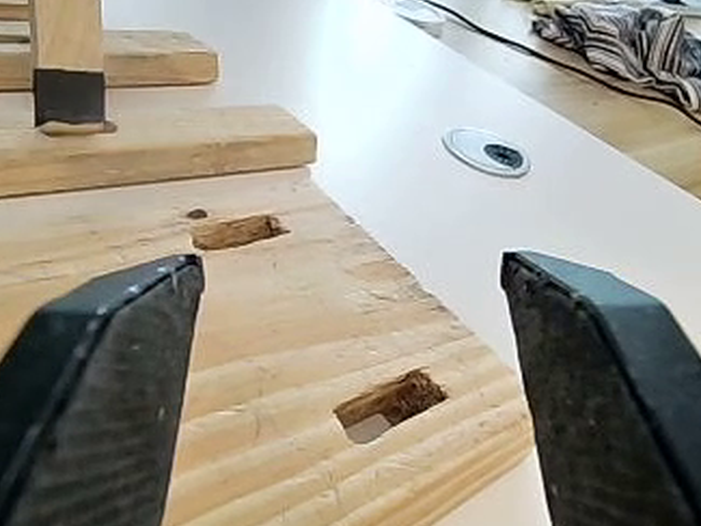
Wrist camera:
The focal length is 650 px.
closer one? point 52,35 / point 205,52
Reply in plain English. Answer: The closer one is point 52,35.
Depth order question: does point 93,169 come after point 555,52 going away from the camera? Return a boolean. Answer: false
How far off is point 29,143 from whoever took this picture? (in inches) Reply in plain English. Answer: 10.6in.
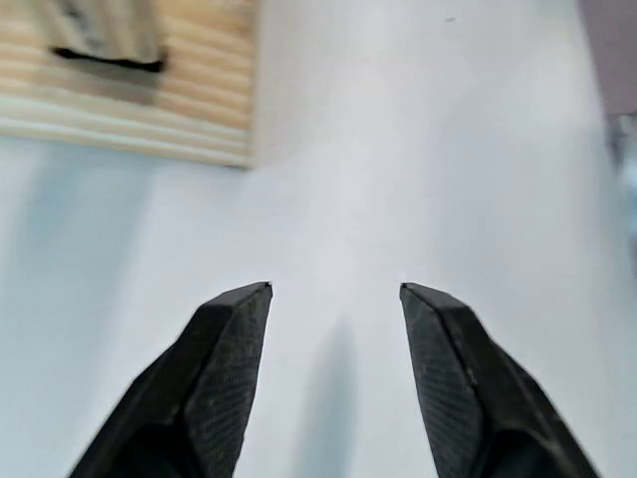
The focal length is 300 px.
Depth order question: does point 253,375 come after point 122,301 going away from the camera? Return a boolean. Answer: false
How far off is the seat board at 129,95 from whoever took this picture? (in inches) Reply in plain English. Answer: 5.2in.
